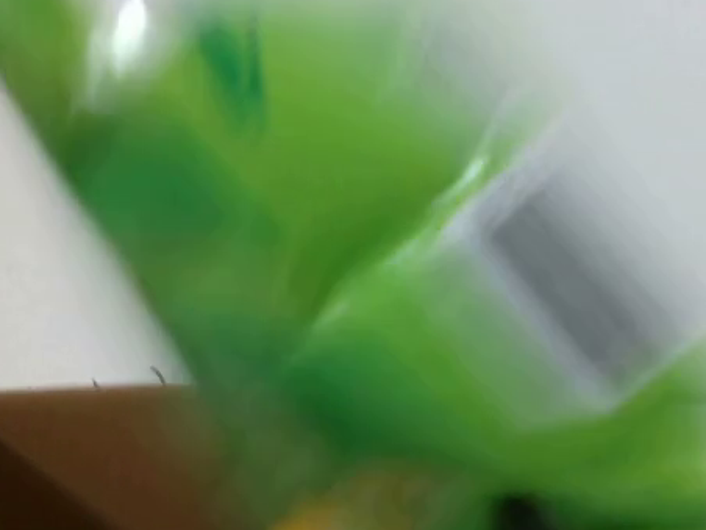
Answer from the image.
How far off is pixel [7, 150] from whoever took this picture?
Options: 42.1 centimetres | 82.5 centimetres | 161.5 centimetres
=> 82.5 centimetres
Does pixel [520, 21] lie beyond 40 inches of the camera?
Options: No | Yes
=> No
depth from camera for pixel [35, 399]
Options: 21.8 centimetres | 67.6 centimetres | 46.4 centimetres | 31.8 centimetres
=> 31.8 centimetres
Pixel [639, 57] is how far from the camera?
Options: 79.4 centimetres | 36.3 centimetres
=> 36.3 centimetres
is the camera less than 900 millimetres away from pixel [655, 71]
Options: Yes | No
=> Yes
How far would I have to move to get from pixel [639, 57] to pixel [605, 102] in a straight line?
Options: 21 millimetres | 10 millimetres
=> 21 millimetres
